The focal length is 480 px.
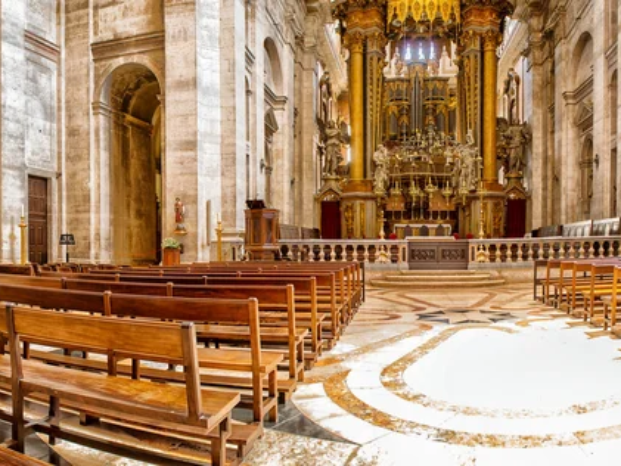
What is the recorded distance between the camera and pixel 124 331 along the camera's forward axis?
189 cm

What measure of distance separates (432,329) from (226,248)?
8497 mm

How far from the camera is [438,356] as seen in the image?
435 cm

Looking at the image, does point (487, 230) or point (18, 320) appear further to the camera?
point (487, 230)

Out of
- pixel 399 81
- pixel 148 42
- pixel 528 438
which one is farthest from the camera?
pixel 399 81

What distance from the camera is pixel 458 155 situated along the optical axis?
20628 millimetres

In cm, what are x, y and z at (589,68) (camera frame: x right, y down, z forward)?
(996, -588, 1723)

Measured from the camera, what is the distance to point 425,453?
7.91ft

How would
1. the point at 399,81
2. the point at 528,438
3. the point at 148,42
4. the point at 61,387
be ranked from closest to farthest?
1. the point at 61,387
2. the point at 528,438
3. the point at 148,42
4. the point at 399,81

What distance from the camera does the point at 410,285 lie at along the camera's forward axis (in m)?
11.0

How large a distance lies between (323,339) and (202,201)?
30.2ft

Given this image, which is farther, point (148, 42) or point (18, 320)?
point (148, 42)

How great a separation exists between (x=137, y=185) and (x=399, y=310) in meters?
13.0

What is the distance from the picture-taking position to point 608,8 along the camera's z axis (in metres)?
14.7

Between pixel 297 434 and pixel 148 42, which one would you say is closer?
pixel 297 434

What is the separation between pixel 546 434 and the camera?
2.63 metres

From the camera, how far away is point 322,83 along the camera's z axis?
2490cm

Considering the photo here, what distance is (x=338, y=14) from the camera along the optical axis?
2278 centimetres

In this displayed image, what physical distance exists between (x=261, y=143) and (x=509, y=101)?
54.0 feet

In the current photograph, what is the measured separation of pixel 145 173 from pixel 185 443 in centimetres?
1694

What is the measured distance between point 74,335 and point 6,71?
13.8 metres

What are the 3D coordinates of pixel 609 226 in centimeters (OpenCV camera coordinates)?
(833, -19, 1342)

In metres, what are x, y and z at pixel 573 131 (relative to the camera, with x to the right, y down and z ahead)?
(9.98, -3.84, 18.33)
